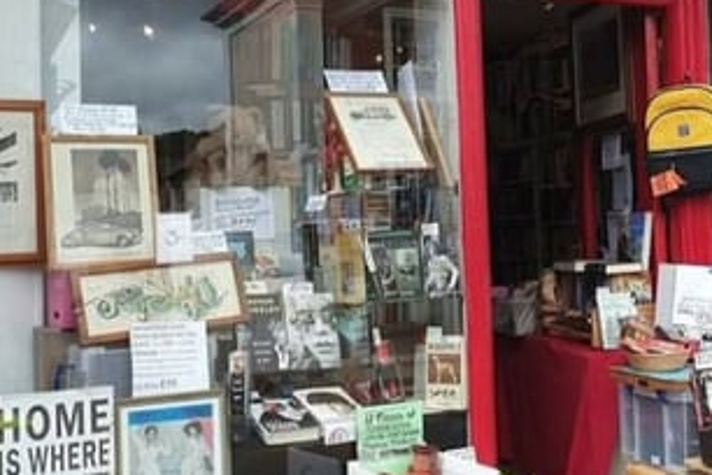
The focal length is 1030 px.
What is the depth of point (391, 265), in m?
3.875
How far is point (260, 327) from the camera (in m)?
3.617
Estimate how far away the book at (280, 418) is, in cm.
354.1
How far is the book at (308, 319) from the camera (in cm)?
372.3
